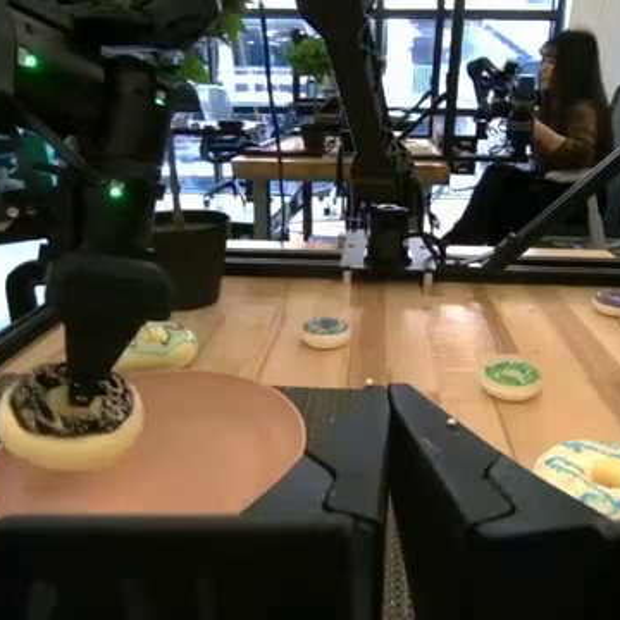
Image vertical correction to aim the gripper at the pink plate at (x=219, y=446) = down
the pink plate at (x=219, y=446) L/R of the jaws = left
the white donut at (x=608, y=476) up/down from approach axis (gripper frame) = 15 centimeters down
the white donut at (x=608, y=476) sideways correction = 15 centimeters right
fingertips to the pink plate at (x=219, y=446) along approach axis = 23 centimeters
